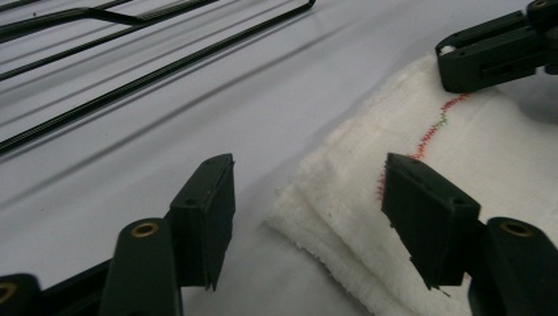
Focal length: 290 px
Prompt: how much deeper in the frame is the spot at (209, 123) than the spot at (70, 241)
In cm, please.
Response: 3.3 cm

Prompt: Camera-to-spot at (516, 187) range, in cm?
Response: 13.7 cm

Prompt: What's the distance from my viewpoint to the spot at (146, 19), in cm?
Response: 17.2 cm

Prompt: Checking: how far is the spot at (44, 16) from my camera right now, in cm?
Response: 15.9 cm

Prompt: Please tell me the depth of the spot at (92, 149) as seen from the camera. In cm, please.
Response: 12.9 cm

Prompt: Is the gap between the camera and the spot at (225, 213) smaller than 18 cm? Yes or no?
Response: yes

